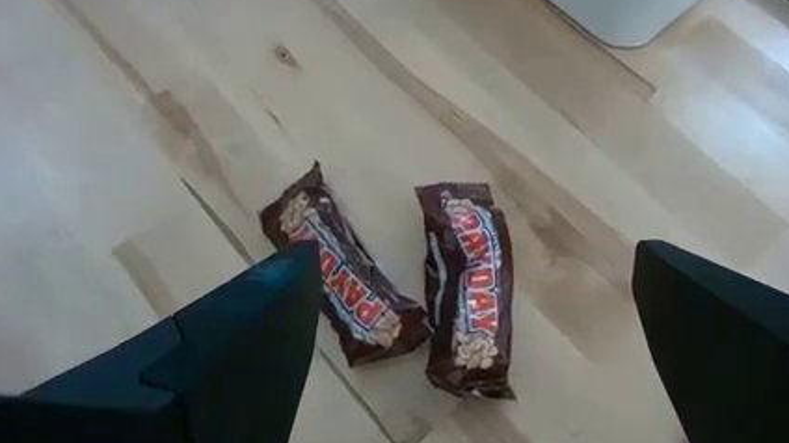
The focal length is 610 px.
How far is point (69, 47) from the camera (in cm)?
32.8
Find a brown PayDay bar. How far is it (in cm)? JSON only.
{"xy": [378, 321], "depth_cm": 24.6}
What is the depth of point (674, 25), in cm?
36.6
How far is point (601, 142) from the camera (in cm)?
32.2
